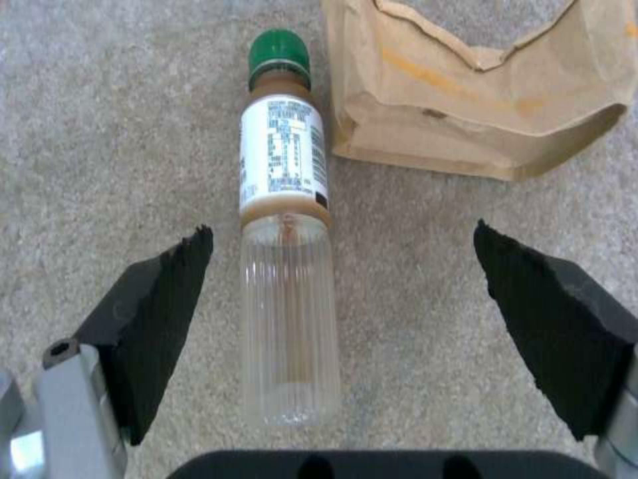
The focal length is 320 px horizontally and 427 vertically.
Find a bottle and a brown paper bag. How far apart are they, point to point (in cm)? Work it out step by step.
Bottle: pixel (296, 258), depth ≈ 17.1 cm
Brown paper bag: pixel (424, 100), depth ≈ 16.9 cm
Offset across the image ≈ 9.2 cm
Depth offset = 17.1 - 16.9 = 0.2 cm
Total distance = √(offset across the image² + depth offset²) = √(9.2² + 0.2²) = 9.2 cm
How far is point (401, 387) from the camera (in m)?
0.201
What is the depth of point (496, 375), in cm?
20.4
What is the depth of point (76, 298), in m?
0.200
